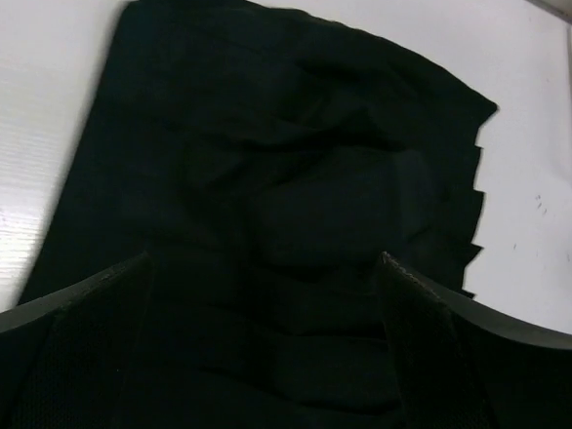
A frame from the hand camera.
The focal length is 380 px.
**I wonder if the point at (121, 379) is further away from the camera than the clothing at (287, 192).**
No.

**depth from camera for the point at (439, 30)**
About 462 millimeters.

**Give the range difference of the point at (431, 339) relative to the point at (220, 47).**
About -217 millimeters.

